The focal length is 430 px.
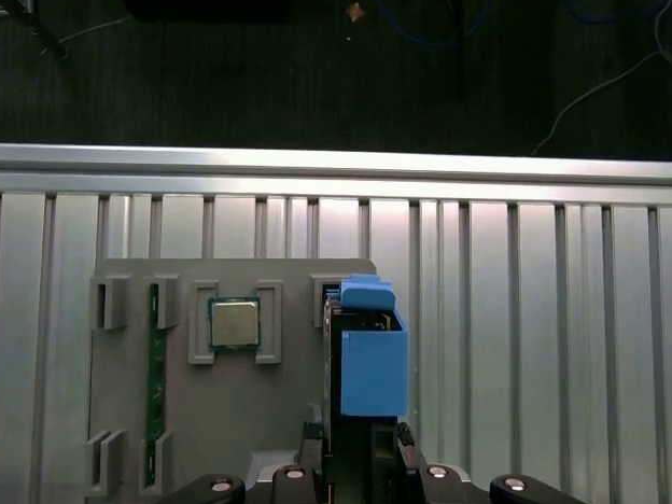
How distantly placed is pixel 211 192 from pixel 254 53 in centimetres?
93.6

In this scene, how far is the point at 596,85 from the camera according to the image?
1.206 metres

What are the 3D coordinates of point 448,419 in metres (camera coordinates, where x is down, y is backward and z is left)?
(0.129, -0.327, -0.087)

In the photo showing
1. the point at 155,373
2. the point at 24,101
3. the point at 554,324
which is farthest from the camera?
the point at 24,101

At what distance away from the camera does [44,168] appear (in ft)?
1.047

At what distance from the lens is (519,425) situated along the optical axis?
331mm

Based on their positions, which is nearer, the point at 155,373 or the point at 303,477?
the point at 303,477

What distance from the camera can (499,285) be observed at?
0.337 metres

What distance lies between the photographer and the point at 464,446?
12.89 inches

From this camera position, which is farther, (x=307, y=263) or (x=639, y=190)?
(x=639, y=190)

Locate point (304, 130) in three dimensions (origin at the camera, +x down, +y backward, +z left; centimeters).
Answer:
(-31.6, -111.2, 8.3)

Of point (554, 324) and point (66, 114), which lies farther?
point (66, 114)

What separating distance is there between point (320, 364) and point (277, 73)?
0.988 meters

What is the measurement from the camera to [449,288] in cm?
33.3

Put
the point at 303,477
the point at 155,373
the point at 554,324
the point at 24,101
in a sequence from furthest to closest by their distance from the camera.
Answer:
the point at 24,101, the point at 554,324, the point at 155,373, the point at 303,477

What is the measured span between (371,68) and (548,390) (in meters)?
1.013

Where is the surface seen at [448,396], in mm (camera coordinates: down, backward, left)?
(112, -328, -87)

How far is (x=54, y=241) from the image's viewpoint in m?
0.313

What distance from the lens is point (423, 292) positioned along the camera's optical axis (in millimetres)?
331

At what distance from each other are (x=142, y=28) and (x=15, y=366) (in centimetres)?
107.6

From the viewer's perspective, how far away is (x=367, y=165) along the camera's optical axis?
0.334 meters

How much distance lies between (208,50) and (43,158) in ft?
3.043

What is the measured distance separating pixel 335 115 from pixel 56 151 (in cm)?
88.0
